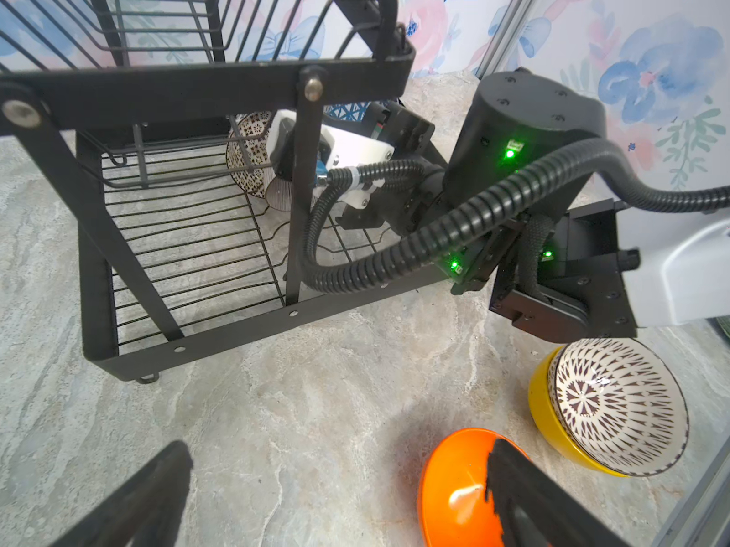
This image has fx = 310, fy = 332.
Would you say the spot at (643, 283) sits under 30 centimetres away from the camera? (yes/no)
Yes.
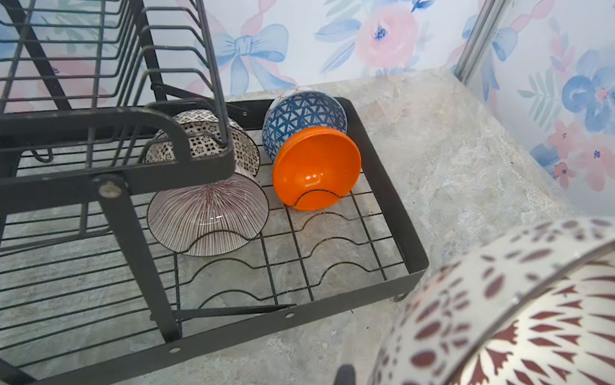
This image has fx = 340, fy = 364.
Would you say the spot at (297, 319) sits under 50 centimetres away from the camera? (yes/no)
Yes.
